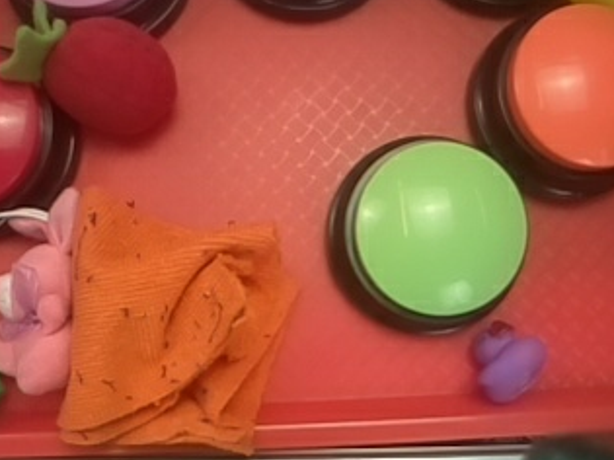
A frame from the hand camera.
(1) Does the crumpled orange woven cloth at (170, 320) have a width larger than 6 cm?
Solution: Yep
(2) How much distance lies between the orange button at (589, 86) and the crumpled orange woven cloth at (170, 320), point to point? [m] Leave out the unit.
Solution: 0.20
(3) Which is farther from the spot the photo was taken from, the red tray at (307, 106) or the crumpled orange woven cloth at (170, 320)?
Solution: red tray
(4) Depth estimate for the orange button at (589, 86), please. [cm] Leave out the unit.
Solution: 27
